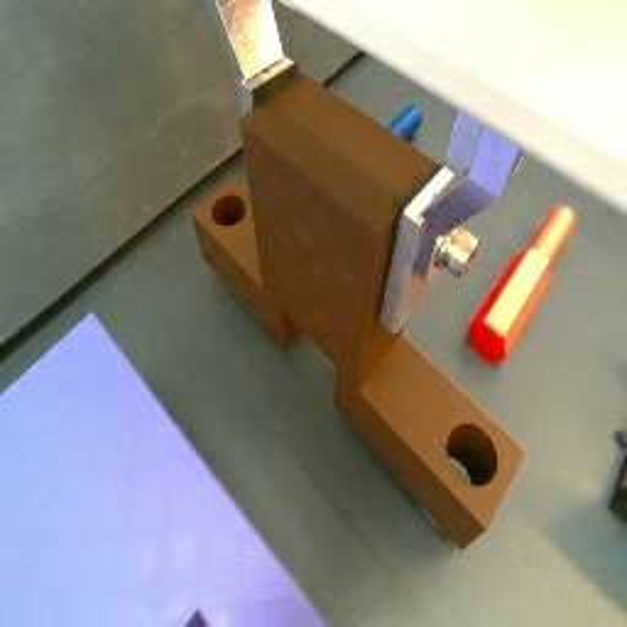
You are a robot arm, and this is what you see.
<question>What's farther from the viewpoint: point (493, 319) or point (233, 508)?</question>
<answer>point (493, 319)</answer>
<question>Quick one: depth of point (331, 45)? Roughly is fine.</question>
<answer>33 centimeters</answer>
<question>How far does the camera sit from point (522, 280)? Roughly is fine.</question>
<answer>21 centimeters</answer>
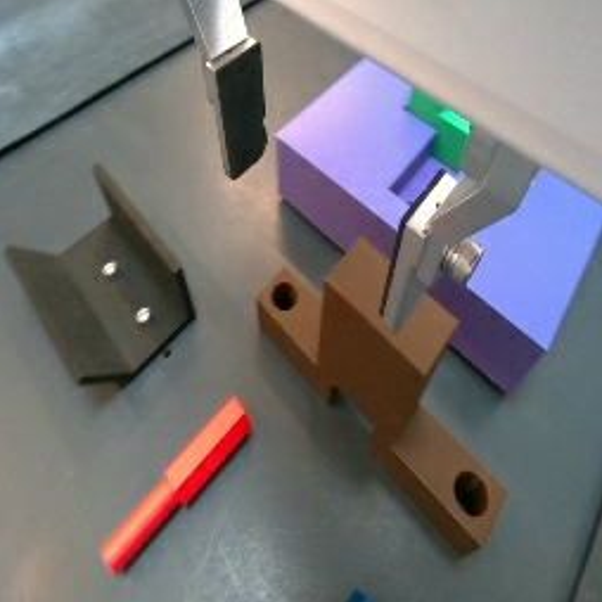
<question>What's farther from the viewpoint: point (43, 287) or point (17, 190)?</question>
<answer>point (17, 190)</answer>
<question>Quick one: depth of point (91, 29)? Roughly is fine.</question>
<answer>41 centimeters</answer>
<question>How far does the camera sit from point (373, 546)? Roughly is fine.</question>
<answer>22 centimeters</answer>
